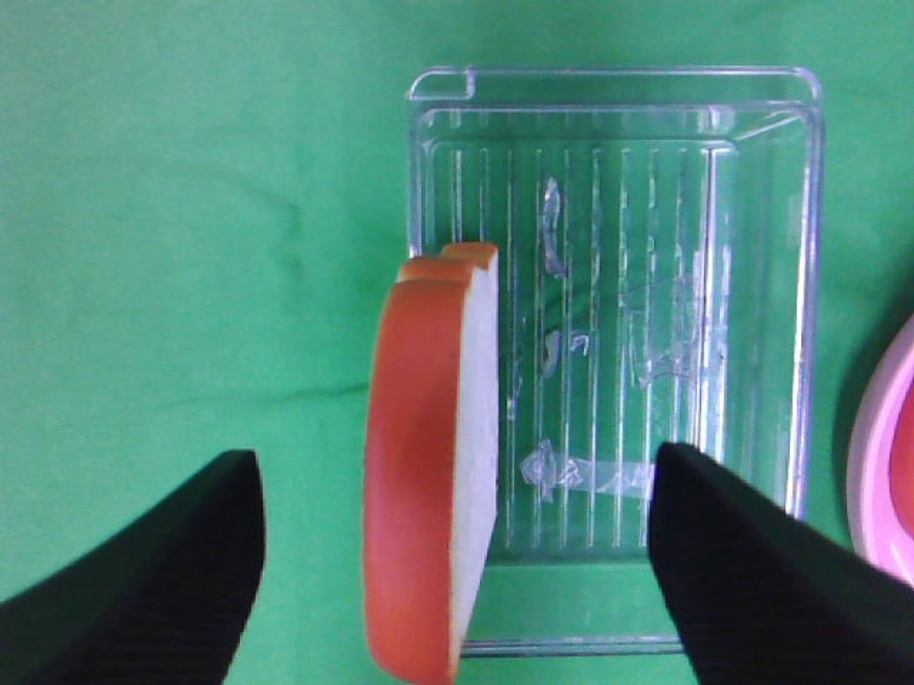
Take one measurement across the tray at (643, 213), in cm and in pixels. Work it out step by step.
Real size ~ 21.2 cm
Edge pixels: (616, 70), (616, 652)
Size in pixels = 652 - 70 = 582 px
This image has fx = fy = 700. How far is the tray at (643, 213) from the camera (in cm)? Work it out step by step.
Depth = focal length * real size / size in pixels = 700 * 21.2 / 582 = 25.5 cm
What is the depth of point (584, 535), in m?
0.29
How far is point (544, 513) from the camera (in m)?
0.29
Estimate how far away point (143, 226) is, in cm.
27.0
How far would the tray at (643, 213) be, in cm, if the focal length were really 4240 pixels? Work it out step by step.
Depth = focal length * real size / size in pixels = 4240 * 21.2 / 582 = 154.4 cm
